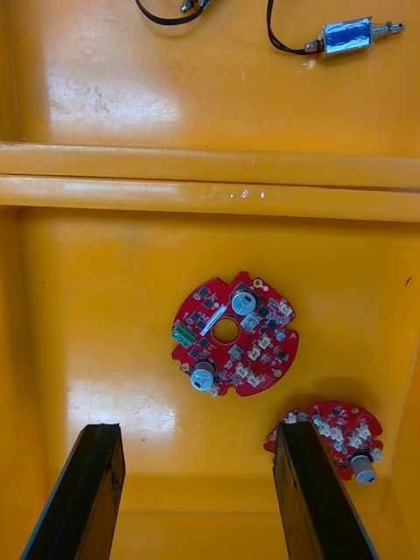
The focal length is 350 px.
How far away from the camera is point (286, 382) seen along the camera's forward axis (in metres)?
0.27

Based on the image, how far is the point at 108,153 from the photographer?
16.9cm

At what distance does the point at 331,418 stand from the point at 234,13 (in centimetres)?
29.3

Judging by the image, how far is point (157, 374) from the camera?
10.64 inches

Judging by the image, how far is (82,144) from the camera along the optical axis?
0.23 meters

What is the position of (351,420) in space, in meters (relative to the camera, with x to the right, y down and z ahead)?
(0.117, 0.117, 0.268)

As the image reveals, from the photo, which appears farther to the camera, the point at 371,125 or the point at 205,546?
the point at 205,546

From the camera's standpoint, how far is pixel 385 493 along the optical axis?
0.30 metres

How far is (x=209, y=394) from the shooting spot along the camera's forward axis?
0.28 metres

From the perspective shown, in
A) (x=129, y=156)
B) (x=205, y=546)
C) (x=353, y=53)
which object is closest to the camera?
(x=129, y=156)

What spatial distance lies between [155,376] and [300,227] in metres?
0.16

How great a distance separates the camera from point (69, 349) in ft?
0.87

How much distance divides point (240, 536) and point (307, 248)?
0.834ft

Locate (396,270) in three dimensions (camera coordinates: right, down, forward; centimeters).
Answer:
(14.4, -0.1, 25.3)

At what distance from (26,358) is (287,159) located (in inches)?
9.07

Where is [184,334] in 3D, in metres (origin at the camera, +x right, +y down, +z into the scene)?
(-0.013, 0.046, 0.248)

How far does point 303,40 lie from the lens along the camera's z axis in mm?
215

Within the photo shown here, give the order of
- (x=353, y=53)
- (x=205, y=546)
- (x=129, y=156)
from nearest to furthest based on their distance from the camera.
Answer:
(x=129, y=156) → (x=353, y=53) → (x=205, y=546)

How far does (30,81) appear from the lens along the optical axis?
0.717 ft

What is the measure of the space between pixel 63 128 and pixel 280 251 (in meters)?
0.17

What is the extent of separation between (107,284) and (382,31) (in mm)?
242

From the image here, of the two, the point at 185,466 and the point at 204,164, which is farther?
the point at 185,466

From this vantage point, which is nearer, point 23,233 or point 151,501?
point 23,233
